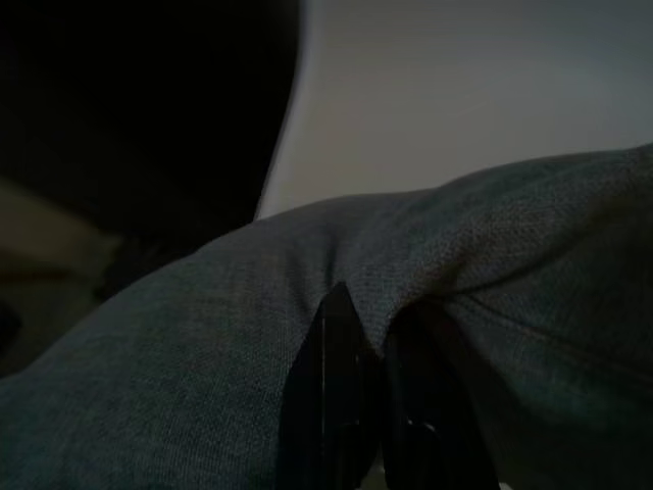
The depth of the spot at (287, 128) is 0.402 m.
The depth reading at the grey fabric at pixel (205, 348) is 0.109 m.
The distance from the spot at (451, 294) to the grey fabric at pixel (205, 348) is 0.064 m.
